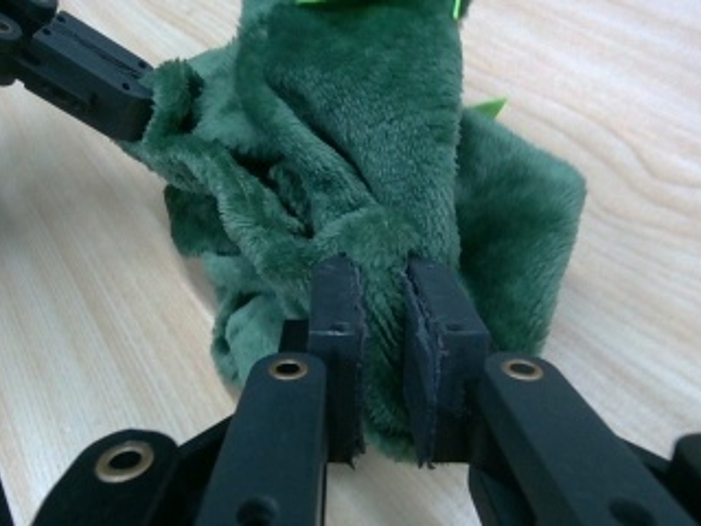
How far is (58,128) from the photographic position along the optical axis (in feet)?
0.884

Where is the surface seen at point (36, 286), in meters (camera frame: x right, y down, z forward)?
(-0.140, 0.010, 0.206)

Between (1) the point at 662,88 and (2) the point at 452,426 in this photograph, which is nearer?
(2) the point at 452,426

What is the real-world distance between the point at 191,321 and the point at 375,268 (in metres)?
0.111

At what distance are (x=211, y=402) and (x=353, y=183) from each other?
0.101 m

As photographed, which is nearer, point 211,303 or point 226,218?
point 226,218

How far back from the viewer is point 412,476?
140mm

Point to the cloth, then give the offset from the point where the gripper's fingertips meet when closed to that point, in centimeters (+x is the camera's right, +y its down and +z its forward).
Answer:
(364,143), offset (-0.2, -3.1, -1.3)

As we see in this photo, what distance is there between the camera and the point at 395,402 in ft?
0.300

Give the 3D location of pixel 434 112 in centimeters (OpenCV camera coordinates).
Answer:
(1.6, -2.9, 9.3)

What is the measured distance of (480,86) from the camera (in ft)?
0.739

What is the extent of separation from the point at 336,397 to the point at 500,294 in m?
0.054

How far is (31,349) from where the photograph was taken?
188 millimetres

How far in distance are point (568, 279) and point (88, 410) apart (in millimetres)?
176

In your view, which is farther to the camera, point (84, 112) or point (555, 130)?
point (555, 130)

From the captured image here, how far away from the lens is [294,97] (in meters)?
0.108

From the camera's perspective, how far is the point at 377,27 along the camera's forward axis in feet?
0.353

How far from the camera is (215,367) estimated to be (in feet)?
0.541
